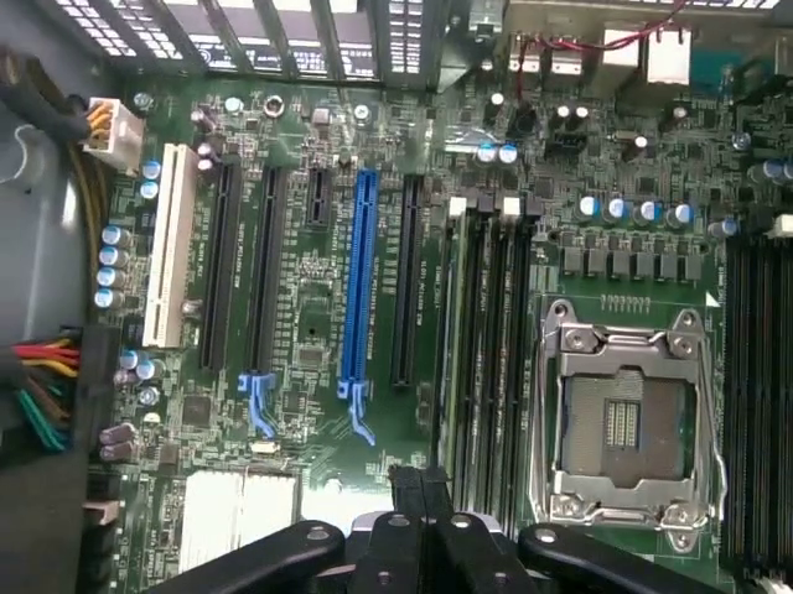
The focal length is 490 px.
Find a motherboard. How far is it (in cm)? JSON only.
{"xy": [466, 279], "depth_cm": 21.2}
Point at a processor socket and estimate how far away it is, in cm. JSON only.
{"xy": [626, 454], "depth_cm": 20.4}
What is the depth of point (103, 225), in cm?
21.4
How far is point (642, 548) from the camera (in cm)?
20.4
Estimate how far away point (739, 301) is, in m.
0.209
